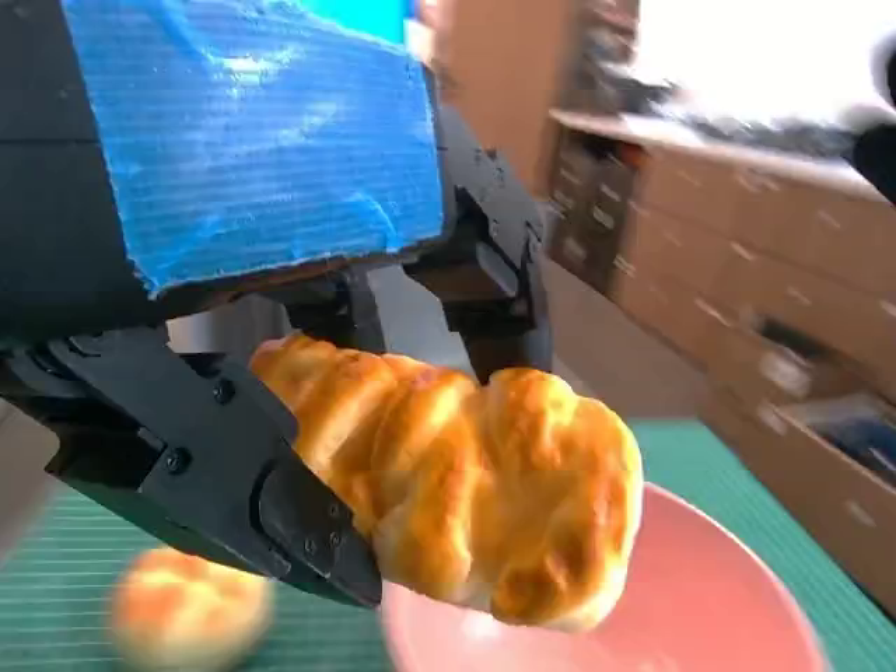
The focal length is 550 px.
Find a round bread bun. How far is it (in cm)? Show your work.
Location: (188, 612)
Opposite edges: (112, 595), (257, 641)
Apparent size = √((257 − 112)² + (641 − 595)²) = 152 px
True size ≈ 8.1 cm
Depth = focal length × true size ÷ apparent size = 550 × 8.1 ÷ 152 = 29.3 cm
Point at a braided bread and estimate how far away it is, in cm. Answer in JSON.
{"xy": [493, 496], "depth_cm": 10.4}
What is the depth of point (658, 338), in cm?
241.4
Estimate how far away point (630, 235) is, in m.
2.599
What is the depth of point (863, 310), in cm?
159.5
